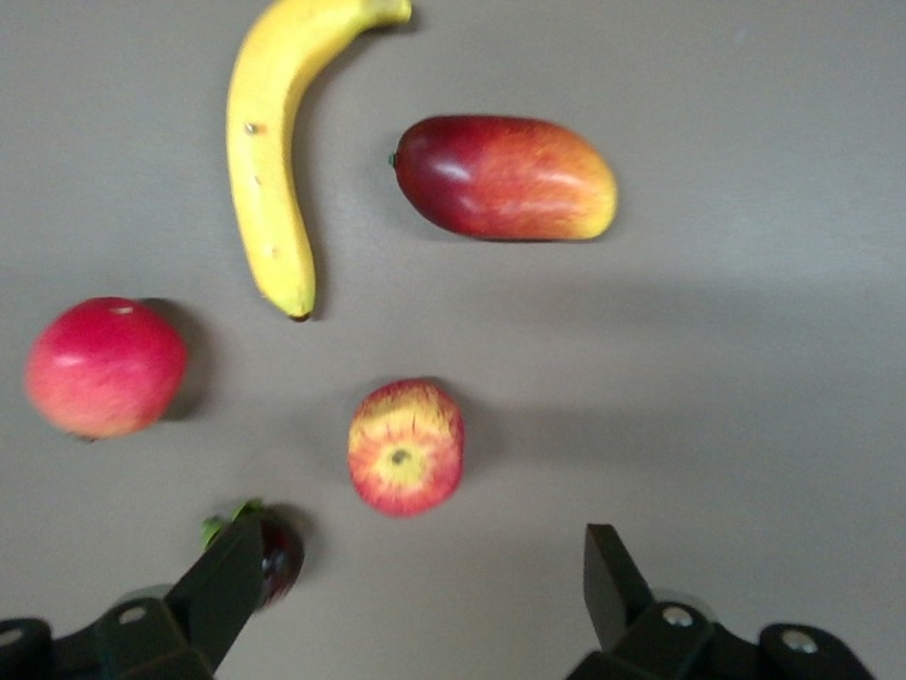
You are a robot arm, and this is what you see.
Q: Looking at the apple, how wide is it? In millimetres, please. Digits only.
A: 63
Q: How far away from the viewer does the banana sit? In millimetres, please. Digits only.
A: 298
